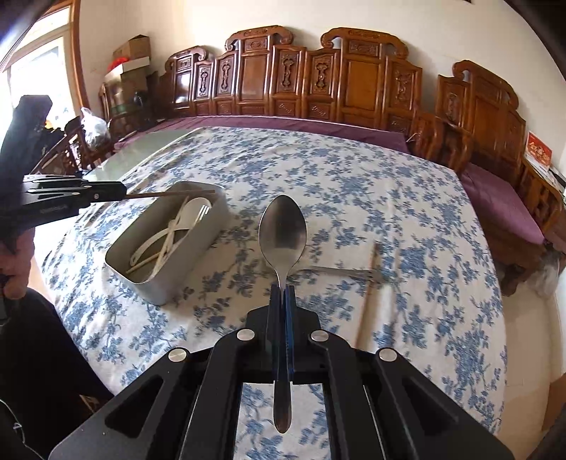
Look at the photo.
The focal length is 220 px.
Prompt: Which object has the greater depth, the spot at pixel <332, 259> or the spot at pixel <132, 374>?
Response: spot at pixel <332, 259>

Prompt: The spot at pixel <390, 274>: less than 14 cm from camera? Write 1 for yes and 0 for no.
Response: 0

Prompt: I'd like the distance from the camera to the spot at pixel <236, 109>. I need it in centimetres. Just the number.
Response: 134.1

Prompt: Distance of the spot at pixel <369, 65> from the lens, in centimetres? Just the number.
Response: 88.2

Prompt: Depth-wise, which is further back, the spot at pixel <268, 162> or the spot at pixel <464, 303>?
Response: spot at pixel <268, 162>

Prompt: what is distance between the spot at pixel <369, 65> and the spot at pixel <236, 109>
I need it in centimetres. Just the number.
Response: 94.6

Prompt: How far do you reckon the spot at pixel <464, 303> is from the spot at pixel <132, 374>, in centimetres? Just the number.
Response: 46.3

